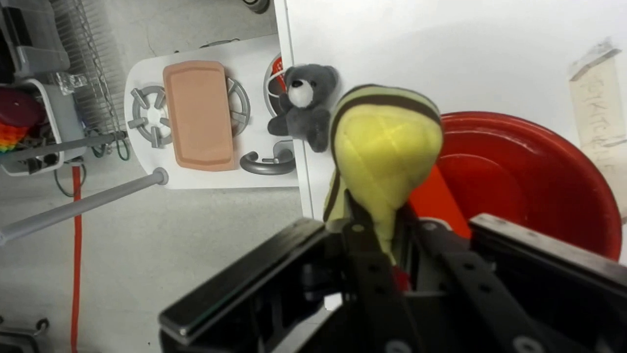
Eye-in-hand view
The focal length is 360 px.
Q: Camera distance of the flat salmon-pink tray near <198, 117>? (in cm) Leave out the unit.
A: 73.9
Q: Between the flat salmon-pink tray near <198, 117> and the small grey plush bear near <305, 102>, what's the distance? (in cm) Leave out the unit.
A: 54.3
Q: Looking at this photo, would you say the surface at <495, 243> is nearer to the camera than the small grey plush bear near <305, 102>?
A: yes
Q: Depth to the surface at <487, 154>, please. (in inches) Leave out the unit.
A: 9.8
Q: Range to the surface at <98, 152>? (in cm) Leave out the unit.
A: 144.1
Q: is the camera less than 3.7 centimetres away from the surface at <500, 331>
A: no
